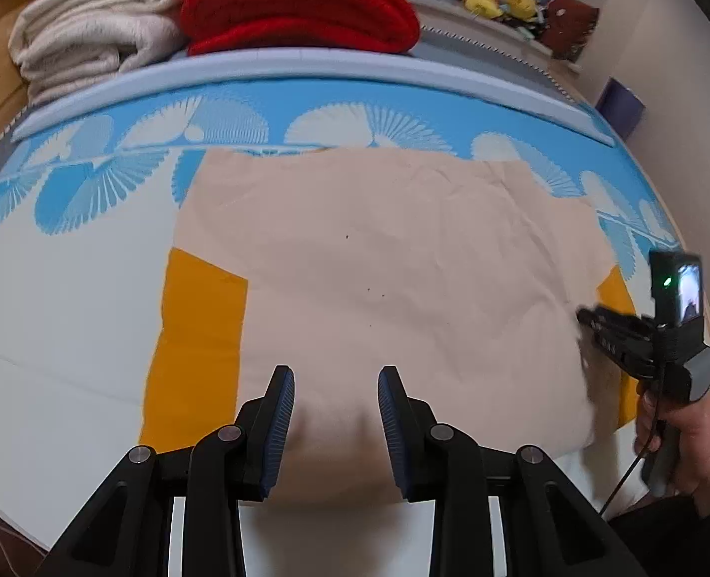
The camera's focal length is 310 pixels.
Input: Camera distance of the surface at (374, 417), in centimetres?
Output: 23.5 cm
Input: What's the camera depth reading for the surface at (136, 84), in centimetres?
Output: 41.6 cm
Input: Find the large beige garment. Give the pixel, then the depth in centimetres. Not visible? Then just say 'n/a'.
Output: (380, 266), 29.6 cm
